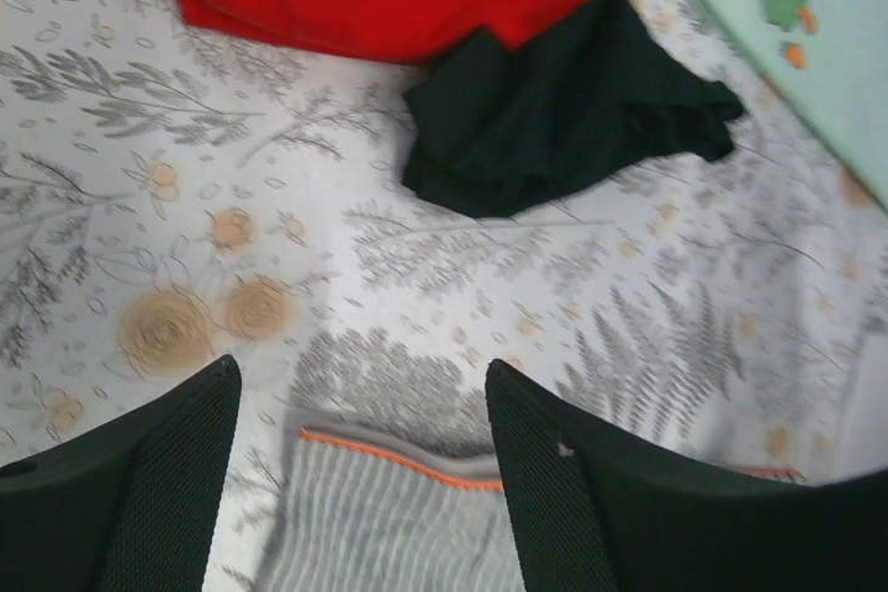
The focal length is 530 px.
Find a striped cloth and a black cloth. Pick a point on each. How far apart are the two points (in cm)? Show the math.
Striped cloth: pixel (397, 527), depth ≈ 26.3 cm
Black cloth: pixel (542, 116), depth ≈ 24.5 cm
Difference in the image plane ≈ 20.9 cm
Depth difference = 26.3 - 24.5 = 1.8 cm
Straight-line distance = √(difference in the image plane² + depth difference²) = √(20.9² + 1.8²) = 21.0 cm
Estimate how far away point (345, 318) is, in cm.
26.2
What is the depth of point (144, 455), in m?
0.09
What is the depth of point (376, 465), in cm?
26.2
